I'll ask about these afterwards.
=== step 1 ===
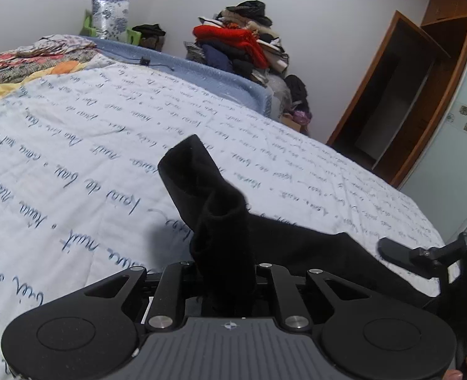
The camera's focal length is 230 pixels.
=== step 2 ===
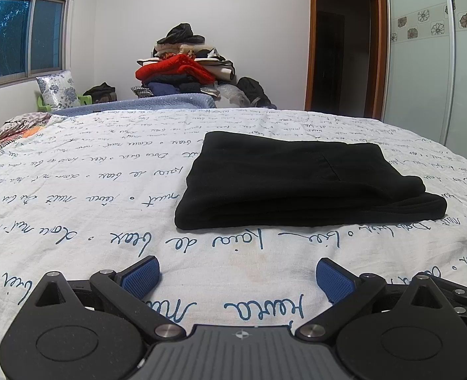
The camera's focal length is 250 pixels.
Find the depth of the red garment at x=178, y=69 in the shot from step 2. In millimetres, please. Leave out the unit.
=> 1784
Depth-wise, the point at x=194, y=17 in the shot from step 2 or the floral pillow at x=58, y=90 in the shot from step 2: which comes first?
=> floral pillow at x=58, y=90 in the shot from step 2
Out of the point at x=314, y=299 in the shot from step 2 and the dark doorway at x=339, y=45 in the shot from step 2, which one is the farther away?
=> dark doorway at x=339, y=45 in the shot from step 2
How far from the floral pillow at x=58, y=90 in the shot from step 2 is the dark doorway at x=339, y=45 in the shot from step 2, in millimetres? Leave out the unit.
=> 3421
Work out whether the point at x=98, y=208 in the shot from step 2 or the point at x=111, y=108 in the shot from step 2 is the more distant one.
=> point at x=111, y=108 in the shot from step 2
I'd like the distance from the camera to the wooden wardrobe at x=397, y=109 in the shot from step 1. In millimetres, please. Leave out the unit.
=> 2648
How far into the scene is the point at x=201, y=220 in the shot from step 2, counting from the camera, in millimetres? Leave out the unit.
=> 180
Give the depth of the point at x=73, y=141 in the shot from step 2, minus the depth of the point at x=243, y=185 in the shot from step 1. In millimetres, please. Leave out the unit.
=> 104
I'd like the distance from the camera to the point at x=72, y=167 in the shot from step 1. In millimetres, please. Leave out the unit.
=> 225
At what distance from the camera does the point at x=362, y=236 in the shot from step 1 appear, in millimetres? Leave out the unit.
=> 359
